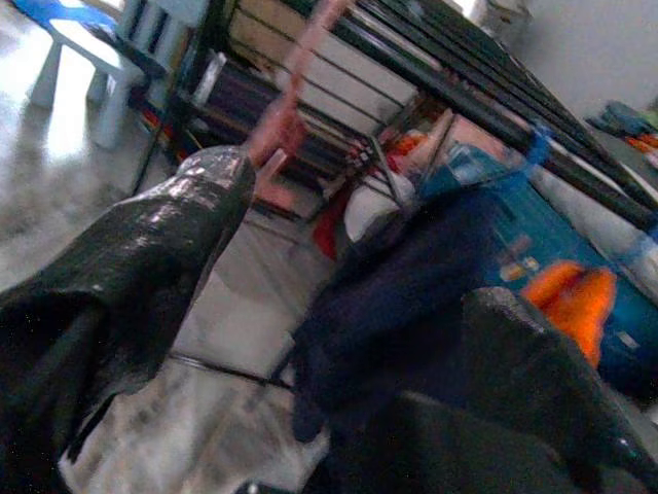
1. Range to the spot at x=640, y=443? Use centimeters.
6.5 cm.
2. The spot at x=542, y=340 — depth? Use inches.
3.2 in.
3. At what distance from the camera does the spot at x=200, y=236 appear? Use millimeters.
69 mm.
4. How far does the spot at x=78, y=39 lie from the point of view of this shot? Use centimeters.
120.6 cm.
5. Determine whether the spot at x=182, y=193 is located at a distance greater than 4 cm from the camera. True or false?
True.
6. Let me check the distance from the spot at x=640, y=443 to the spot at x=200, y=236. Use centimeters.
7.7 cm.
